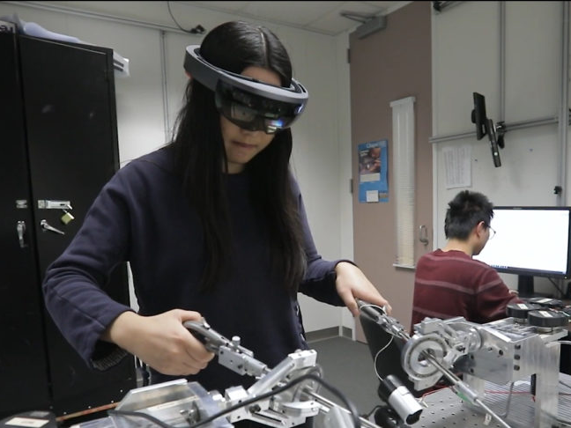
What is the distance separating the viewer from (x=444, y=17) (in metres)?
2.84

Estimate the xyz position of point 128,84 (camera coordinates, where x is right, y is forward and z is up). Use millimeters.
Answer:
(-1135, 3144, 948)

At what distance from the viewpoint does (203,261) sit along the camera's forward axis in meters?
0.83

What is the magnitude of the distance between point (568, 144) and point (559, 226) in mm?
515

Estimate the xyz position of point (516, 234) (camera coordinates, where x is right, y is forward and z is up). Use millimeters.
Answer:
(1282, 2191, -115)

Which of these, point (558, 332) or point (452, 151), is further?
point (452, 151)

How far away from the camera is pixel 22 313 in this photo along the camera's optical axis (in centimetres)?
227

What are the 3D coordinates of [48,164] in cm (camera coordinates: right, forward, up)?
(-124, 231, 26)

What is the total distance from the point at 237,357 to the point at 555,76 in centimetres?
250

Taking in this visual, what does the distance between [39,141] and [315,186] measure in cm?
218

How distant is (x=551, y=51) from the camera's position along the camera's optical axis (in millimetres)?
2249

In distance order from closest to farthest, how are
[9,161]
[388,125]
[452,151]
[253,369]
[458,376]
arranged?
1. [253,369]
2. [458,376]
3. [9,161]
4. [452,151]
5. [388,125]

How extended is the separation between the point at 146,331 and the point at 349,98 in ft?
11.4

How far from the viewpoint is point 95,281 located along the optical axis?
0.72 meters

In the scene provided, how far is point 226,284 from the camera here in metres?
0.84

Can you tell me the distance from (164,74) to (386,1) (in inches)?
70.4

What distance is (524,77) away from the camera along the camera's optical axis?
2384 millimetres

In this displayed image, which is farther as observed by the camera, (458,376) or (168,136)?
(168,136)

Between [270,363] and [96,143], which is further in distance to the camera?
[96,143]

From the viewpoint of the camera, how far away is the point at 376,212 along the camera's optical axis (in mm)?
3511

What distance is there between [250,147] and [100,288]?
1.21ft

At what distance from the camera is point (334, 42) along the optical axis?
383cm

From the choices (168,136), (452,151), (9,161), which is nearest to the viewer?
(168,136)
